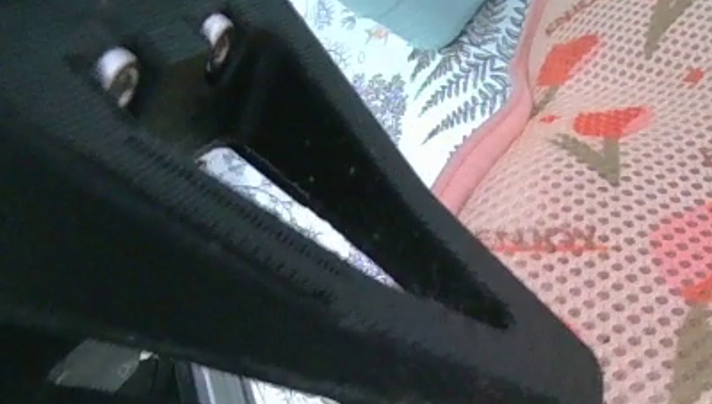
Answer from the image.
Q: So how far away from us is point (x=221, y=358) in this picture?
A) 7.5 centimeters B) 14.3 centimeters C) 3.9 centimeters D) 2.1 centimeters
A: A
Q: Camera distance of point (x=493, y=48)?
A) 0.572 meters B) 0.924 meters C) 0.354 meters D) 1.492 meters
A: C
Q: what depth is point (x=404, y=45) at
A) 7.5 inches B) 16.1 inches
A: B
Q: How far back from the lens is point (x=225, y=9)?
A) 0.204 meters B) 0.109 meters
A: B
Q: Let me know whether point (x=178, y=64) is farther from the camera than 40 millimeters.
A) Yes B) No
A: A
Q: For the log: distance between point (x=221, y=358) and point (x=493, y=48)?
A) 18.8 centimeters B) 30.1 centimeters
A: B
